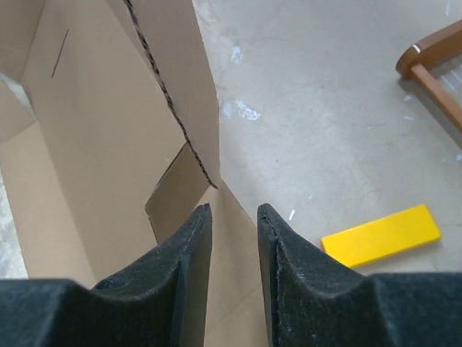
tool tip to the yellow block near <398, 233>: 18.7 centimetres
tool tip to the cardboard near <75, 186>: 25.6 centimetres
